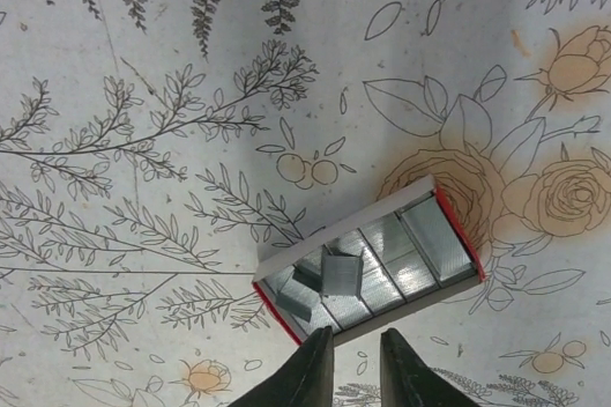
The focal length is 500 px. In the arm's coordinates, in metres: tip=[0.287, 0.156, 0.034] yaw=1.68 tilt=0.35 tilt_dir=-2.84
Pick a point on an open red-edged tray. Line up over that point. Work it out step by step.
Open red-edged tray: at (366, 272)
Spot straight below the gripper: (361, 289)
Offset right in the image ≈ 0.002 m
Offset up in the image ≈ 0.006 m
Image right, in the arm's axes = (cos(yaw), sin(yaw)) = (cos(1.68), sin(1.68)) = (-0.109, 0.994)
Image up, in the arm's axes = (-sin(yaw), cos(yaw)) = (-0.994, -0.109)
Move = offset right · image right + offset up · image up = 0.002 · (-0.109, 0.994) + 0.006 · (-0.994, -0.109) = (-0.006, 0.001) m
Target = tip + move = (0.287, 0.156) + (-0.006, 0.001) = (0.281, 0.157) m
Distance to move = √((-0.006)² + 0.001²) = 0.006 m
Already lined up (within 0.02 m)? 0.006 < 0.02, so yes
